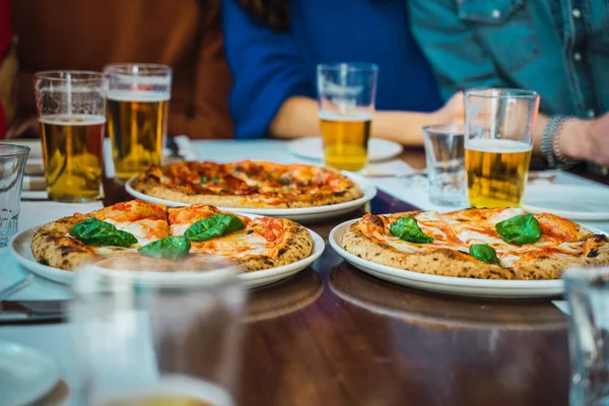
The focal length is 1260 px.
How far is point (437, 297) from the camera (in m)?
1.129
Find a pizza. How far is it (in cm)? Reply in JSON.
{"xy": [170, 239], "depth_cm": 113.7}
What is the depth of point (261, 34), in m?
2.317
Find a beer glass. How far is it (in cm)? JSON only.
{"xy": [71, 132], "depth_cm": 144.7}
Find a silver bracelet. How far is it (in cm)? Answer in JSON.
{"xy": [555, 142], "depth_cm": 191.0}
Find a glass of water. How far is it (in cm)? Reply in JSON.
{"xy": [446, 164], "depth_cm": 153.3}
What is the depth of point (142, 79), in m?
1.629
